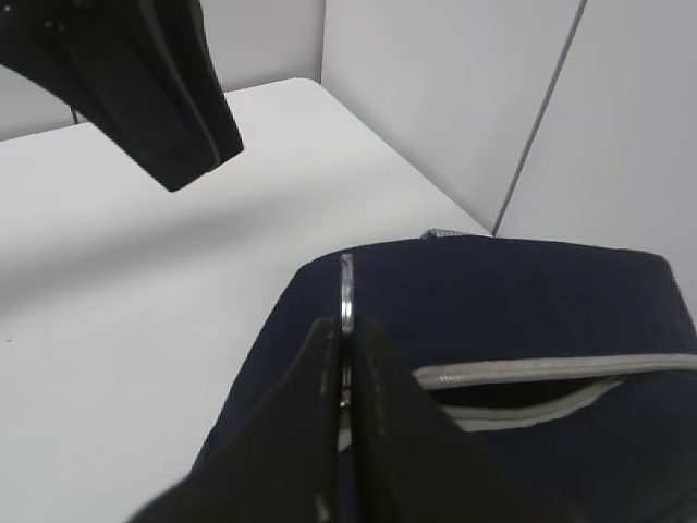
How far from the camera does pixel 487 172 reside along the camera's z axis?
56.2cm

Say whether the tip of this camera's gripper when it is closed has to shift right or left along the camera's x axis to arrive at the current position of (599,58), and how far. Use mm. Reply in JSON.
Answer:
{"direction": "right", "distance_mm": 194}

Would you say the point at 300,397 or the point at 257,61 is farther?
the point at 257,61

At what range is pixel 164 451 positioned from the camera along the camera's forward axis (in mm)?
382

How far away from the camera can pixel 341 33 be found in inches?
28.93

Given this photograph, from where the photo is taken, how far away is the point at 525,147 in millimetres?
507

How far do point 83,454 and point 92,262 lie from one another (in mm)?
196

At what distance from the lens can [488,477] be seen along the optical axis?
63 millimetres

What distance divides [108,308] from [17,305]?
0.247 ft

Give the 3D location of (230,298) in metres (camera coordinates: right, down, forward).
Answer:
(-0.111, 0.052, 0.491)

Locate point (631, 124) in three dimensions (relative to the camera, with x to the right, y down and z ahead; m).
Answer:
(0.214, -0.089, 0.412)

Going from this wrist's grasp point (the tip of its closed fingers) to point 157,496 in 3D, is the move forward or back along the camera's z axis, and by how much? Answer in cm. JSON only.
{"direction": "forward", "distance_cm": 23.9}

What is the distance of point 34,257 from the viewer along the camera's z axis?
0.509 m

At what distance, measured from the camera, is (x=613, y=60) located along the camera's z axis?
1.343 ft

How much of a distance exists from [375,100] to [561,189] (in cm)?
30.7

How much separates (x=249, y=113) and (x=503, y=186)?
367 millimetres

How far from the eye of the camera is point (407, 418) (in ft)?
0.256

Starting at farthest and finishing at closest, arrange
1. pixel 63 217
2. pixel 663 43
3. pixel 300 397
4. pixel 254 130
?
pixel 254 130, pixel 63 217, pixel 663 43, pixel 300 397

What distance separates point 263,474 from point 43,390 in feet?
1.376

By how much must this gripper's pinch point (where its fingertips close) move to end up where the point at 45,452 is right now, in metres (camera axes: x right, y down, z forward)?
(-0.212, 0.122, 0.254)

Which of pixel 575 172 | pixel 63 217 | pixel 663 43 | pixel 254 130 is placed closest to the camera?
pixel 663 43

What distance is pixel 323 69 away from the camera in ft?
2.649

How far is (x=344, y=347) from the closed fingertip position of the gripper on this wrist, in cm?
2.0

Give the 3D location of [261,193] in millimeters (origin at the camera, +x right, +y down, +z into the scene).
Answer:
(-101, -55, 608)

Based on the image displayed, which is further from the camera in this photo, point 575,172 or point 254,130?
point 254,130

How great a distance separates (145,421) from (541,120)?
413 mm

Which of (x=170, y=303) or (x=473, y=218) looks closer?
(x=170, y=303)
